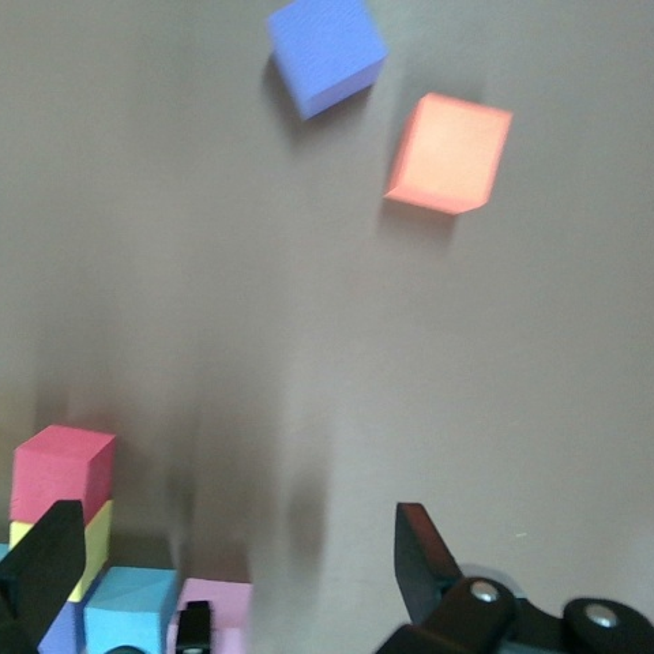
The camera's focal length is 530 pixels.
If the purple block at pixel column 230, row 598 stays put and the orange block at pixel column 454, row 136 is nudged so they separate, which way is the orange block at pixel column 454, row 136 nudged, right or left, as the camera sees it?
right

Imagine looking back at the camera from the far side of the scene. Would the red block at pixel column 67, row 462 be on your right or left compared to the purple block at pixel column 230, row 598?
right

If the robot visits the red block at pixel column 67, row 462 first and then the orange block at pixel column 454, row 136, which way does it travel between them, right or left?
right

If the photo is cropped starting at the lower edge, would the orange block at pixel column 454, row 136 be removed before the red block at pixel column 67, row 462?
no

